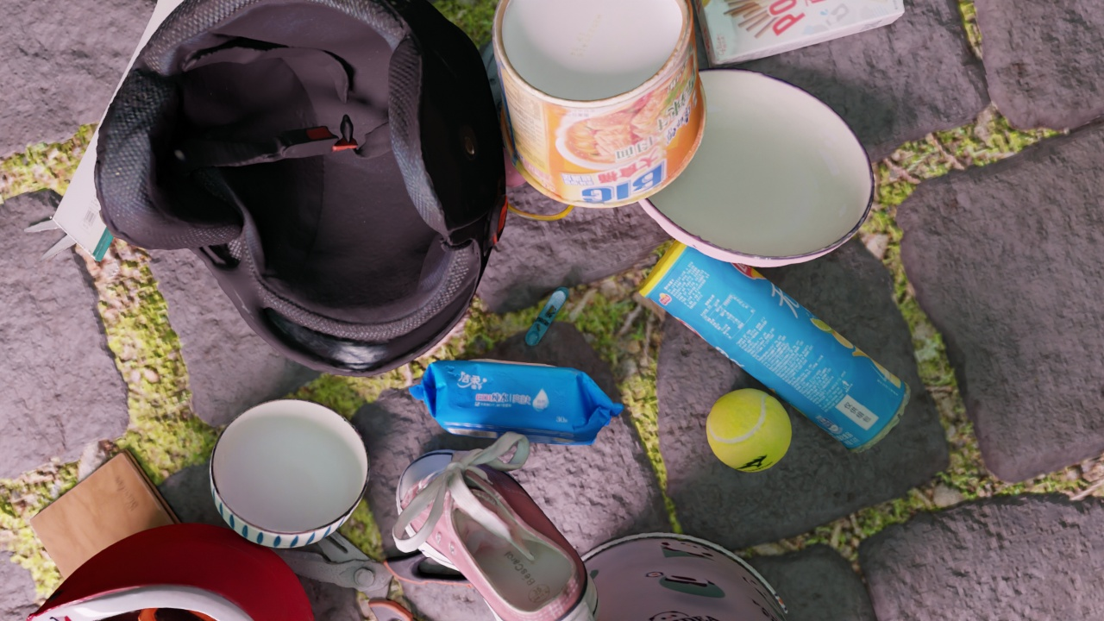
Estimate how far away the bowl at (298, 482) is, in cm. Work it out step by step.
Edge pixels: (209, 473), (367, 473)
True size ≈ 12.5 cm
Size in the image = 367 - 209 = 158 px
Focal length ≈ 790 px
Distance from the camera = focal length × true size / size in the image = 790 × 12.5 / 158 = 62.5 cm
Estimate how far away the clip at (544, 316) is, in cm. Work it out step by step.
Edge pixels: (565, 287), (528, 345)
True size ≈ 5.7 cm
Size in the image = √((565 - 528)² + (345 - 287)²) = 69 px
Distance from the camera = focal length × true size / size in the image = 790 × 5.7 / 69 = 65.3 cm
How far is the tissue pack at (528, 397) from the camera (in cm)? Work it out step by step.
Edge pixels: (409, 391), (623, 409)
True size ≈ 16.6 cm
Size in the image = √((623 - 409)² + (409 - 391)²) = 215 px
Distance from the camera = focal length × true size / size in the image = 790 × 16.6 / 215 = 61.0 cm
